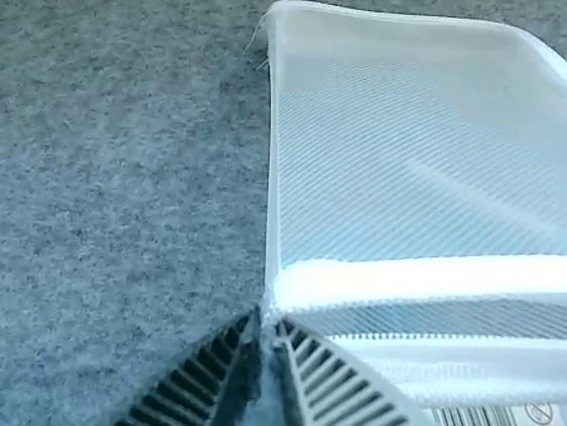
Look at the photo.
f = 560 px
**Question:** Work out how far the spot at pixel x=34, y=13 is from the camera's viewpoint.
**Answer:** approx. 29.5 cm

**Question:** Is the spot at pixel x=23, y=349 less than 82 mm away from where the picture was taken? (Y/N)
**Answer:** N

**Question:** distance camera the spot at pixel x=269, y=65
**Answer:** approx. 28.9 cm

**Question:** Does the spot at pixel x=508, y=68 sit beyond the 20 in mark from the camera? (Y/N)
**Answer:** N

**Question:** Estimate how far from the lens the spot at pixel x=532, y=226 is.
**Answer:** approx. 22.5 cm

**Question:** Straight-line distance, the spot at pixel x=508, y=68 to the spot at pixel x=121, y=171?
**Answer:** approx. 20.7 cm

